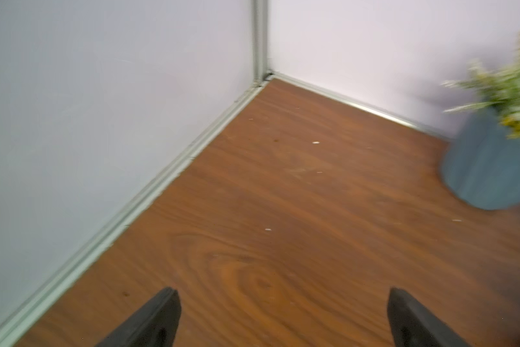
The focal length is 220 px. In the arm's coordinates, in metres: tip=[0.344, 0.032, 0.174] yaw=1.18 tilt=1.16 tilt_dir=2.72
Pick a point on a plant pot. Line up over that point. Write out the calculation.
Plant pot: at (496, 171)
Where the gripper would land: (267, 328)
Error right in the image ≈ 0.278 m
Error up in the image ≈ 0.146 m
Image right, in the arm's axes = (cos(yaw), sin(yaw)) = (cos(1.18), sin(1.18)) = (0.381, 0.925)
Image up, in the arm's axes = (-sin(yaw), cos(yaw)) = (-0.925, 0.381)
Move = error right × image right + error up × image up = 0.278 × (0.381, 0.925) + 0.146 × (-0.925, 0.381) = (-0.029, 0.313) m
Goal = tip + move = (0.344, 0.032) + (-0.029, 0.313) = (0.315, 0.345) m
Length of the move = √((-0.029)² + 0.313²) = 0.314 m
Lined up before moving (within 0.02 m)? 0.314 ≥ 0.02, so no
